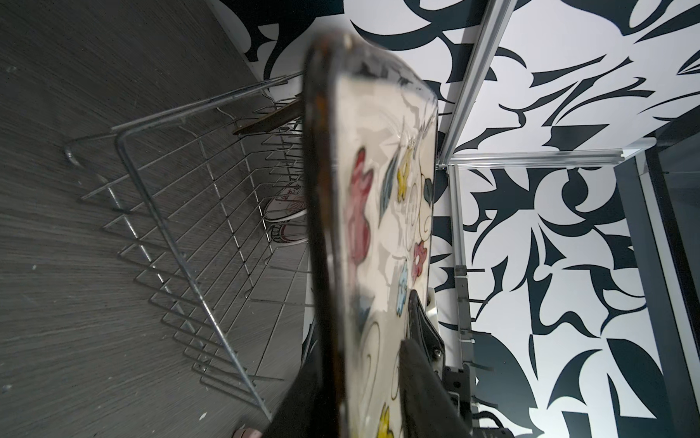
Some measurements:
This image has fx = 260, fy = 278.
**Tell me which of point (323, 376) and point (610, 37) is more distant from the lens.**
Point (610, 37) sits farther back.

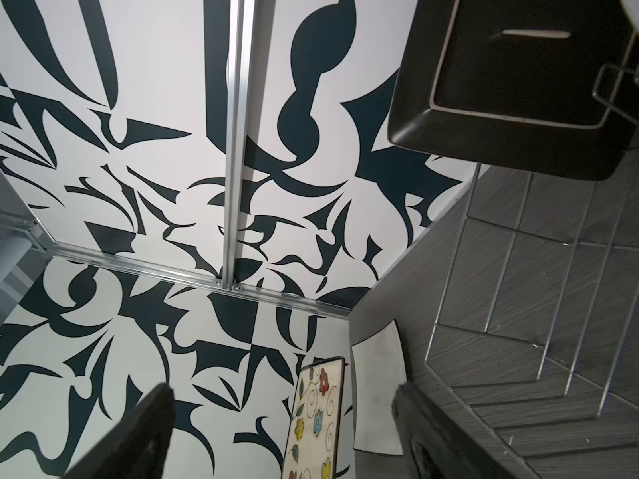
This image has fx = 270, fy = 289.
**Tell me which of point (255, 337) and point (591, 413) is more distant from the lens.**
Point (255, 337) sits farther back.

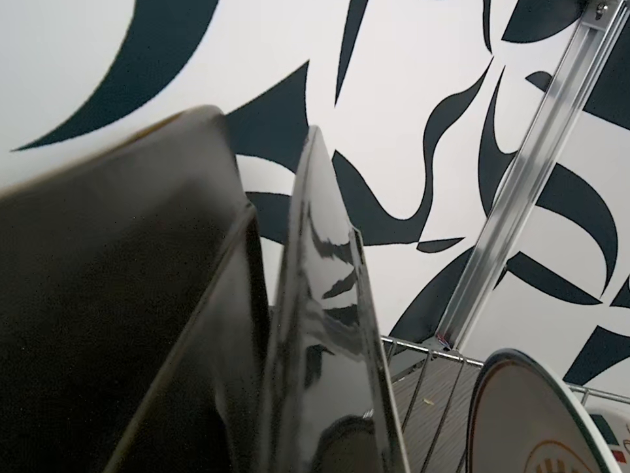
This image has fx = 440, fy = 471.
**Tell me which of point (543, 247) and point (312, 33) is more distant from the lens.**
Point (543, 247) sits farther back.

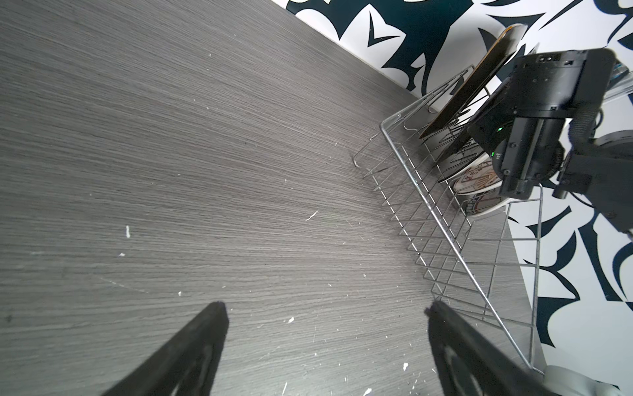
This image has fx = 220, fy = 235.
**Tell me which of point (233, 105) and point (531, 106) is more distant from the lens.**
Point (233, 105) sits farther back.

